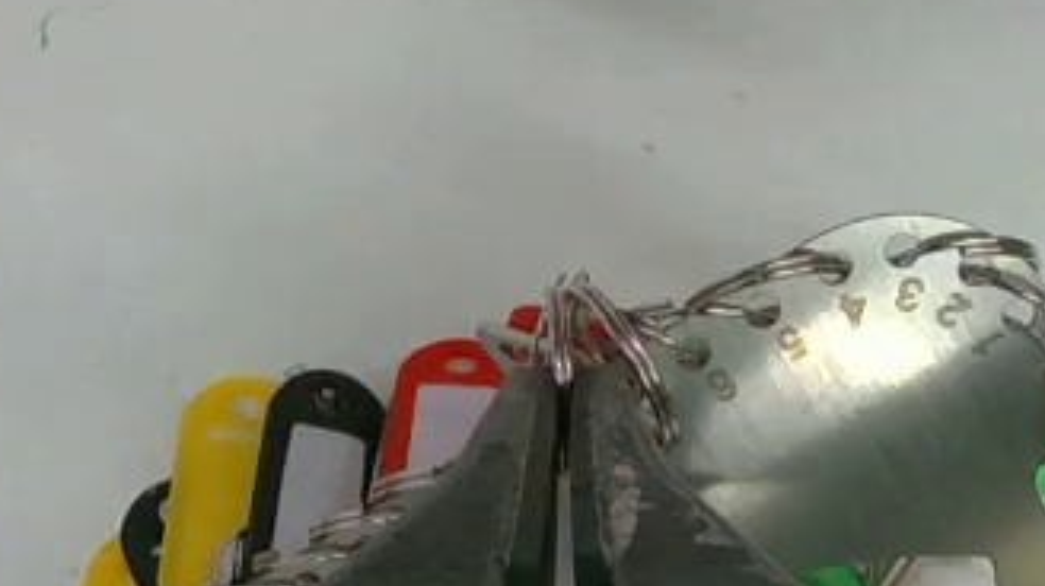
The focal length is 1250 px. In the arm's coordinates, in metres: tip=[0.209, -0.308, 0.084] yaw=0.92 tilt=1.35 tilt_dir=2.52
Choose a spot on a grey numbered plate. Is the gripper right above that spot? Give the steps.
Grey numbered plate: pixel (864, 428)
Spot straight below the gripper: (625, 531)
Error right in the picture ≈ 0.036 m
Error up in the picture ≈ -0.001 m
Picture right, in the arm's axes = (cos(yaw), sin(yaw)) = (cos(0.92), sin(0.92)) = (0.606, 0.796)
Picture up, in the arm's axes = (-sin(yaw), cos(yaw)) = (-0.796, 0.606)
Move = error right × picture right + error up × picture up = 0.036 × (0.606, 0.796) + (-0.001) × (-0.796, 0.606) = (0.023, 0.028) m
New position = tip + move = (0.209, -0.308) + (0.023, 0.028) = (0.232, -0.280) m
Distance to move = √(0.023² + 0.028²) = 0.036 m
Lined up (within 0.02 m)? 0.036 ≥ 0.02, so no
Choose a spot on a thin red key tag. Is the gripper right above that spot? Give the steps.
Thin red key tag: pixel (447, 380)
Spot straight below the gripper: (625, 531)
Error right in the picture ≈ -0.028 m
Error up in the picture ≈ 0.024 m
Picture right, in the arm's axes = (cos(yaw), sin(yaw)) = (cos(0.92), sin(0.92)) = (0.606, 0.796)
Picture up, in the arm's axes = (-sin(yaw), cos(yaw)) = (-0.796, 0.606)
Move = error right × picture right + error up × picture up = -0.028 × (0.606, 0.796) + 0.024 × (-0.796, 0.606) = (-0.036, -0.008) m
New position = tip + move = (0.209, -0.308) + (-0.036, -0.008) = (0.173, -0.316) m
Distance to move = √((-0.036)² + (-0.008)²) = 0.037 m
Lined up (within 0.02 m)? 0.037 ≥ 0.02, so no
